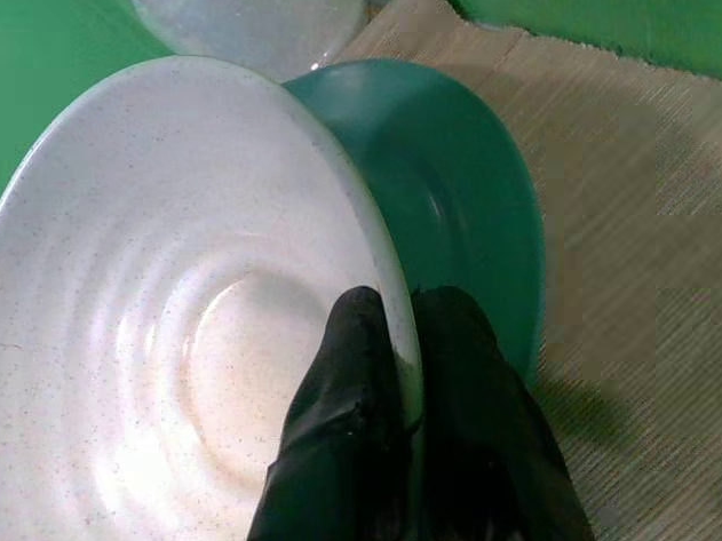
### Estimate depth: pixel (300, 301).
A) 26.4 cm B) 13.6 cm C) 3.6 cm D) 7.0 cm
B

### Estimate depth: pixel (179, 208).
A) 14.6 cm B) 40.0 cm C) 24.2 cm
A

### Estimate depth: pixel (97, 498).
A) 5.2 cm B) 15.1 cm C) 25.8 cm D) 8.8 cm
B

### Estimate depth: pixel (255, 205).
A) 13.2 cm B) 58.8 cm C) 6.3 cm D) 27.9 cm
A

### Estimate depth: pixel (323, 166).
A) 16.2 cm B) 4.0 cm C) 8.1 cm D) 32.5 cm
C

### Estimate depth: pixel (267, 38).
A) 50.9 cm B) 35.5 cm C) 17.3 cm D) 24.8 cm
D

